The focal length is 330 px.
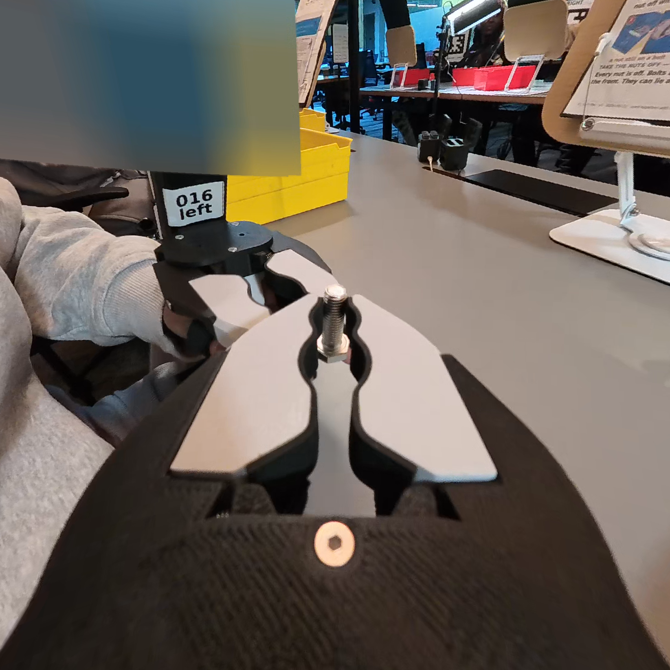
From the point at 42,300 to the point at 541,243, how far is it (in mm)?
572

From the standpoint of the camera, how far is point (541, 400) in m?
0.253

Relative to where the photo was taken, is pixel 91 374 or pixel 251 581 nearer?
pixel 251 581

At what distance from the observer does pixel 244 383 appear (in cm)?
8.6

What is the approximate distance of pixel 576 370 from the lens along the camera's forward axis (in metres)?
0.271

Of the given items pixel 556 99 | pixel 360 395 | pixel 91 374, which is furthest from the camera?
pixel 91 374

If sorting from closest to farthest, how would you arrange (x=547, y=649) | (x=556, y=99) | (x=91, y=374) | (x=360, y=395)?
(x=547, y=649) < (x=360, y=395) < (x=556, y=99) < (x=91, y=374)

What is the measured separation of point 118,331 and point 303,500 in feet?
0.779

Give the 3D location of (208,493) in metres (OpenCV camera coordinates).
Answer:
(-0.023, 0.029, 0.063)

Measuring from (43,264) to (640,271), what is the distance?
0.615 m

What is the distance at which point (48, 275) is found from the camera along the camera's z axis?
29.5 cm

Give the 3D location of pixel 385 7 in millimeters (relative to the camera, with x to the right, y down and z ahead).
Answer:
(361, -2332, 2202)

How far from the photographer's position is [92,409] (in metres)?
0.373

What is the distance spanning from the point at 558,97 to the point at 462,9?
6.787ft

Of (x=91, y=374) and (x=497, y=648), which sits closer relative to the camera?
(x=497, y=648)

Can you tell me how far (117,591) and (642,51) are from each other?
1.730ft

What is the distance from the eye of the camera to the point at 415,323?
1.087ft

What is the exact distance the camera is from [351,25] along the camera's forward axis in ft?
4.430

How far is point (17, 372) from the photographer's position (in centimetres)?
24.0

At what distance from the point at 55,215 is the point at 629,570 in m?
0.510

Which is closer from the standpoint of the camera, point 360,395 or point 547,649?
point 547,649

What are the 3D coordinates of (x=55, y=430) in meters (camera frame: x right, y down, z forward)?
(-0.201, 0.068, 0.242)

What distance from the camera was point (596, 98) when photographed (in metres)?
0.337
